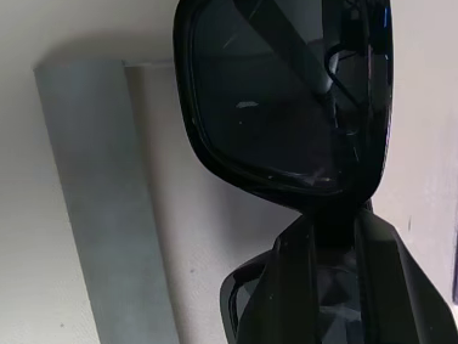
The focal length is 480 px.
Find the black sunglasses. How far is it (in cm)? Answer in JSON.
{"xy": [284, 96], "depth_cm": 12.0}
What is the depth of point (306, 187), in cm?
12.5
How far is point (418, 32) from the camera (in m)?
0.26
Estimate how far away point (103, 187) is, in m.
0.15
